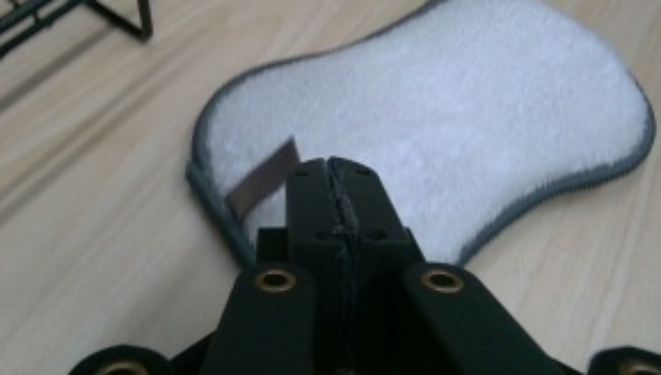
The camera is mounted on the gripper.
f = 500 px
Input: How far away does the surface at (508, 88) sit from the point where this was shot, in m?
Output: 0.181 m
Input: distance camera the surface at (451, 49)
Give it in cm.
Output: 18.7 cm
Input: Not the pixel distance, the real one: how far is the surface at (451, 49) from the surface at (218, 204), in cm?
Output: 10.4 cm
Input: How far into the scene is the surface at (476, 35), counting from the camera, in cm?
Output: 19.2 cm
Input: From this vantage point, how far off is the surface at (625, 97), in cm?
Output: 19.1 cm
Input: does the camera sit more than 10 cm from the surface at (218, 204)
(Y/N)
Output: Y
